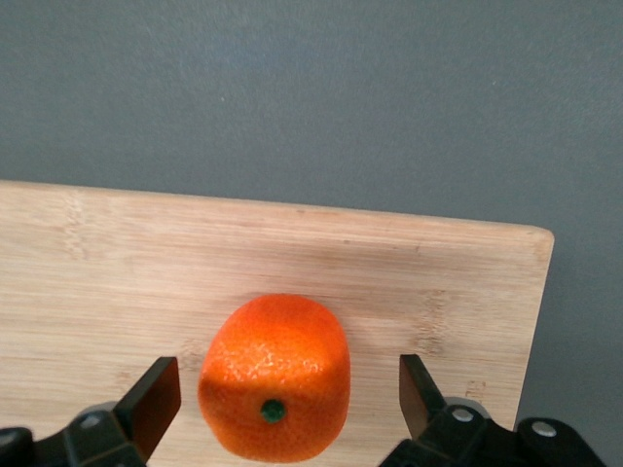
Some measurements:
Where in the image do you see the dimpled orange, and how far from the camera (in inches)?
(275, 388), 5.6 inches

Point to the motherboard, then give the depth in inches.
This photo doesn't show any motherboard.

